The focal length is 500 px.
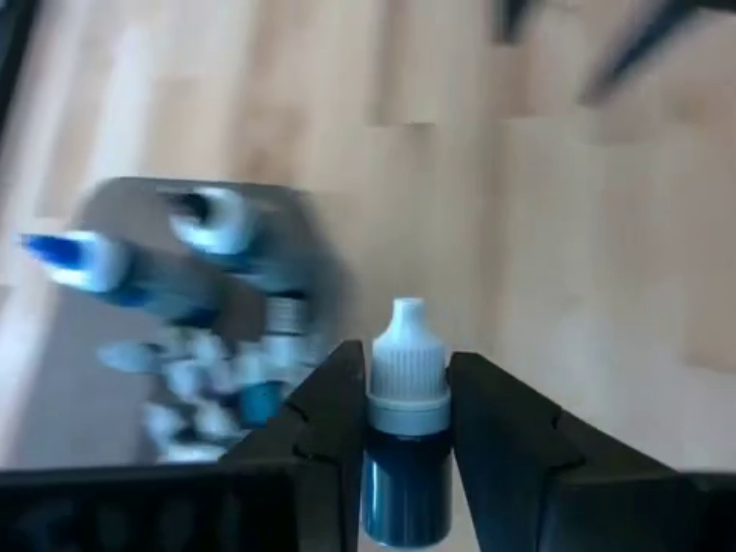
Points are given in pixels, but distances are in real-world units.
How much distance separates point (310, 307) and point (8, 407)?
233mm

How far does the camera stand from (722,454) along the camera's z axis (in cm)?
22.8

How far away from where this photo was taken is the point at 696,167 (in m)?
0.26

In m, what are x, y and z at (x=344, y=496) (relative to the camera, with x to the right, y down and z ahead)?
(-0.003, 0.030, 0.067)

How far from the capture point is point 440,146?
1.002 ft

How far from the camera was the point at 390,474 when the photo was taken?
8.9 cm

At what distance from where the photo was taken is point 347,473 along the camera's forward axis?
0.07m

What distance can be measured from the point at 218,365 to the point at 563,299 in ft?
0.66

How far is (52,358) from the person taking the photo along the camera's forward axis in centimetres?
34.3

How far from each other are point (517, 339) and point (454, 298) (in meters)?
0.04

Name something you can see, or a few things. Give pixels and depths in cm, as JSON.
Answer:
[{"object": "white cap", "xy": [408, 377], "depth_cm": 8.9}]

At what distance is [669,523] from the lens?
42 millimetres

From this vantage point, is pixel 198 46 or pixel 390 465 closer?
pixel 390 465

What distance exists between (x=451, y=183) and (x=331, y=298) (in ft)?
0.33

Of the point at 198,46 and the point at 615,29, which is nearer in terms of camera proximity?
the point at 615,29

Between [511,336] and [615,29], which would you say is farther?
[615,29]

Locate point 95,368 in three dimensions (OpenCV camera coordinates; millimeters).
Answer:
(-183, 62, 331)

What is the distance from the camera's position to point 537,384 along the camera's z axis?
0.843 feet
